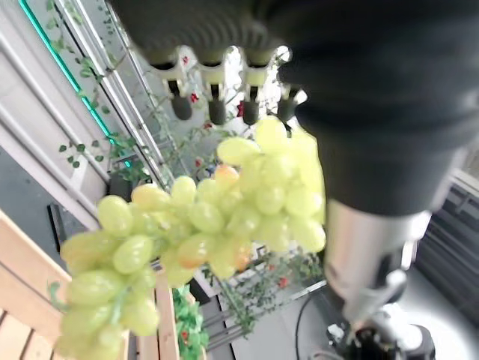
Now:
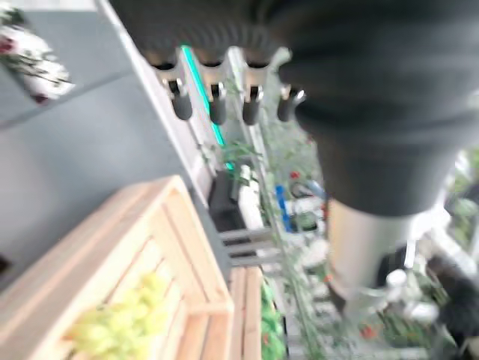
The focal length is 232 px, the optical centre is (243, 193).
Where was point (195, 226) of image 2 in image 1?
[28, 252]
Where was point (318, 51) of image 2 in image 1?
on the gripper
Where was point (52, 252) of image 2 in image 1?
out of view
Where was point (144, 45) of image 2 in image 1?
on the gripper
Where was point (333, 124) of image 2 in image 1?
on the gripper
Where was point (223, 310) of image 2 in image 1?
hidden
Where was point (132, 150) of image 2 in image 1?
out of view
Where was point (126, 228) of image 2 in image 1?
out of view
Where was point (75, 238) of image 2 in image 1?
out of view
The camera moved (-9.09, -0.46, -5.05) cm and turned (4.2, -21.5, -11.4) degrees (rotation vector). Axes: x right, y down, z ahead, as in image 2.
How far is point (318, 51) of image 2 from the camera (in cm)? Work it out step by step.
Match in image 1: it moves with the camera, so can't triangulate
Depth by eye ~ 5.9 cm
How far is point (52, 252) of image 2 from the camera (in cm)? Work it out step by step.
Match in image 1: out of view, so can't triangulate
Depth by eye ~ 31.7 cm
